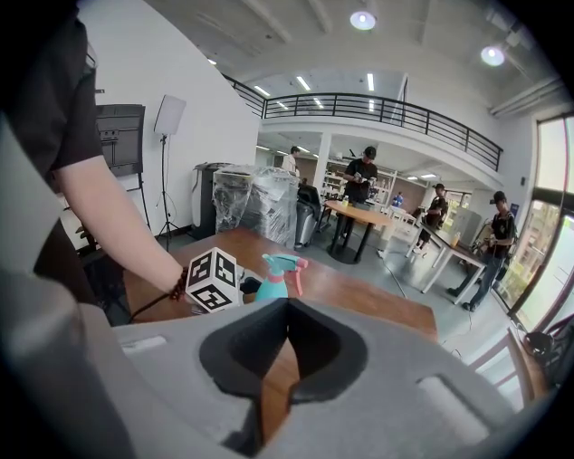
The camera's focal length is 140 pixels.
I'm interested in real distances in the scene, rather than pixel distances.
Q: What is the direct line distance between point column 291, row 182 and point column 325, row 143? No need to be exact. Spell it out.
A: Ten feet
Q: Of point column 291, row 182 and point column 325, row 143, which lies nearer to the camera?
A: Point column 291, row 182
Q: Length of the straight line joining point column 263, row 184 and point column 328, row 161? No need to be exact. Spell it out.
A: Eleven feet
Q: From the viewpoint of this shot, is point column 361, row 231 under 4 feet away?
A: Nope
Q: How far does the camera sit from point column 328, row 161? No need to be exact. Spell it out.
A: Twelve feet
